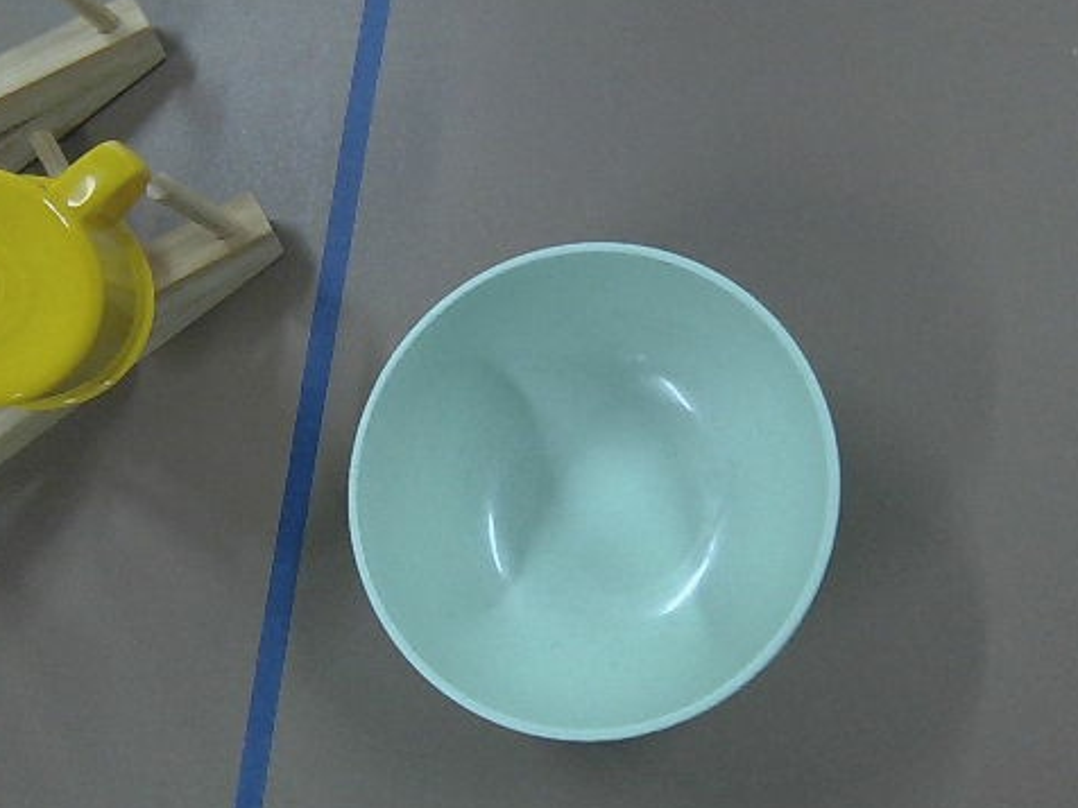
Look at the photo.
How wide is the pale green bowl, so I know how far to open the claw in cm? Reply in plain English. For the pale green bowl, the width is 13 centimetres.
